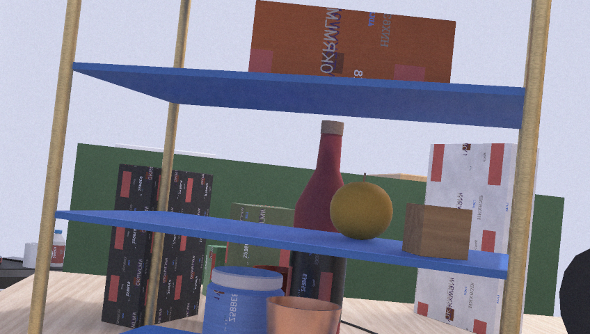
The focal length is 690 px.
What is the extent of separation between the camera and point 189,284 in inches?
40.14

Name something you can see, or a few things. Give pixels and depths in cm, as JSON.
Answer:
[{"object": "box", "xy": [350, 43], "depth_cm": 66.9}, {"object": "block", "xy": [437, 231], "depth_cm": 62.2}, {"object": "jar", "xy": [239, 300], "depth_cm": 71.9}]

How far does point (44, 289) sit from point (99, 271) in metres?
0.931

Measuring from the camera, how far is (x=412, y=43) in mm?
669

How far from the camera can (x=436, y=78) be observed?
66.8 cm

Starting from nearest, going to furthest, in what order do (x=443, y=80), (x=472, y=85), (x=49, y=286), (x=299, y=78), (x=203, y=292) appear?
(x=472, y=85), (x=299, y=78), (x=443, y=80), (x=49, y=286), (x=203, y=292)

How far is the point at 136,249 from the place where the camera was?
3.010 ft

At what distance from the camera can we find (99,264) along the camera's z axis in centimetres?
158.8

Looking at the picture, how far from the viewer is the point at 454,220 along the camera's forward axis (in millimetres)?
626

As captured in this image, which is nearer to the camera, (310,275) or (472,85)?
(472,85)

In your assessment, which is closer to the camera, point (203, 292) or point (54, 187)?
point (54, 187)

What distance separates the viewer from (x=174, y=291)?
0.984 metres

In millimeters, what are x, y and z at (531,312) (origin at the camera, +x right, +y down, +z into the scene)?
(589, 360, 1709)

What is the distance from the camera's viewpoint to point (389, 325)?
1.129 m

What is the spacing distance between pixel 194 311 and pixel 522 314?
538 mm

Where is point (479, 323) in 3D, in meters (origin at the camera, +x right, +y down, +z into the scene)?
(0.306, 0.260, 1.139)

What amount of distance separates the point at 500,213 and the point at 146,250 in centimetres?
57.5

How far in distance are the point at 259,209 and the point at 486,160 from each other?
393 millimetres
